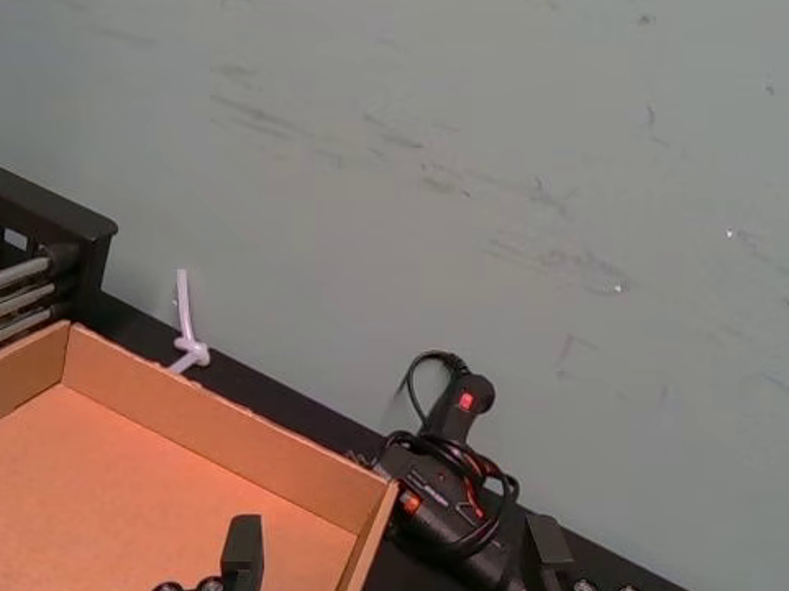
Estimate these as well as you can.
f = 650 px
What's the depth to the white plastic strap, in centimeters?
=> I'd say 41.8 cm.
